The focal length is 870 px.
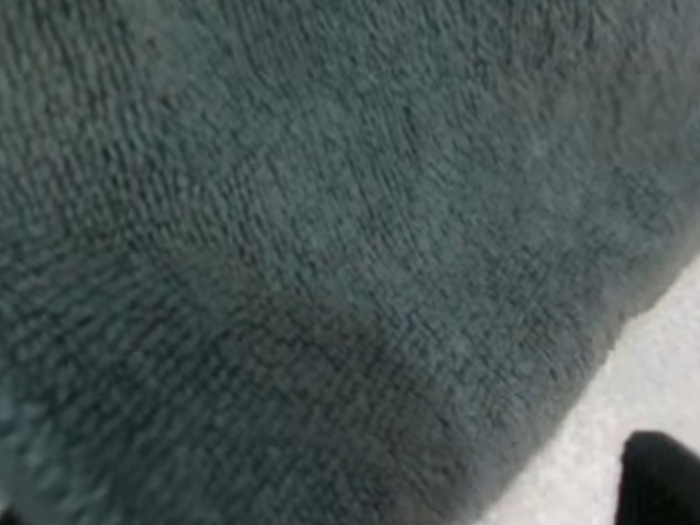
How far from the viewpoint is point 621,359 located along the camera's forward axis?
24.9 cm

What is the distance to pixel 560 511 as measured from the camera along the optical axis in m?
0.24

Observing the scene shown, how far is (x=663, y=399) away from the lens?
0.28 meters

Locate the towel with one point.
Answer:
[287, 177]

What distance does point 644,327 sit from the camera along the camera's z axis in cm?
25.6

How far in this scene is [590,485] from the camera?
0.823 feet

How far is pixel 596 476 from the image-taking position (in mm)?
253

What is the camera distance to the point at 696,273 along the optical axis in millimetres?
272
